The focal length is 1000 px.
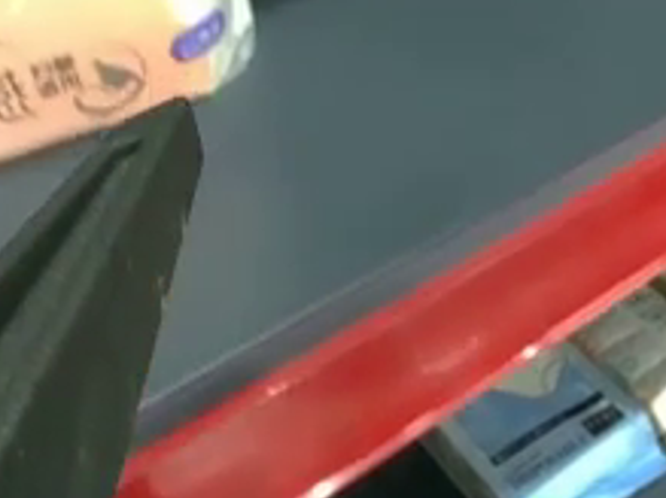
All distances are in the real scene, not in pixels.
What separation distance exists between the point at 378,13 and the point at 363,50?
0.024 metres

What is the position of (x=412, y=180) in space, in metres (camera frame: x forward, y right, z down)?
(0.313, 0.026, -0.022)

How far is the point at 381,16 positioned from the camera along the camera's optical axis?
0.383m

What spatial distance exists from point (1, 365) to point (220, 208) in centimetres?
22.8

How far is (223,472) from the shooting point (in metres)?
0.281

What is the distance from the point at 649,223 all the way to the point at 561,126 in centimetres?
4.4

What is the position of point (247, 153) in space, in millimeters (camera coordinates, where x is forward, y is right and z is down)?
(335, -26, -32)

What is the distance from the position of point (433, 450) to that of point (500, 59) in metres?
0.428

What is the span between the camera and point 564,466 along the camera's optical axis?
65.4cm

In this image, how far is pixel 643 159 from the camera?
1.037 ft

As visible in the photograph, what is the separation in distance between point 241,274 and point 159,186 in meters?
0.176

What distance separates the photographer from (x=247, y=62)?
372 mm

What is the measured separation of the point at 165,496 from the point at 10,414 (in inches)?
7.71

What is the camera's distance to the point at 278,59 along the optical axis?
37.2cm

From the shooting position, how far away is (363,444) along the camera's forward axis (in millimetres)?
297

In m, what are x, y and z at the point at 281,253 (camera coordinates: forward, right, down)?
(0.300, -0.014, 0.001)

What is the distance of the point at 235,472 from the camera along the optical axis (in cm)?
28.2

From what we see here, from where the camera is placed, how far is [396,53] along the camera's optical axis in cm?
36.3
